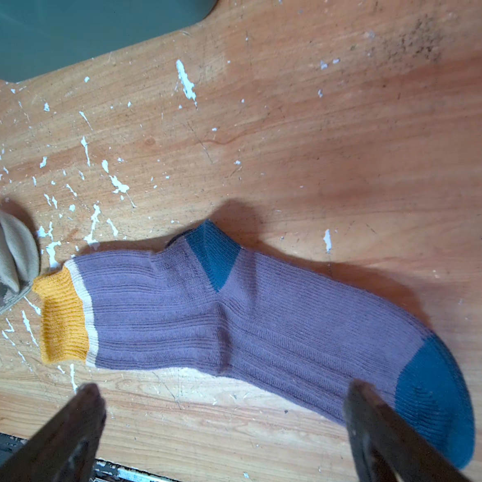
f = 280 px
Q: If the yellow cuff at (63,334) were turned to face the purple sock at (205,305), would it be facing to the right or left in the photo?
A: Right
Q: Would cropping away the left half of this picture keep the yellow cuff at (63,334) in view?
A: No
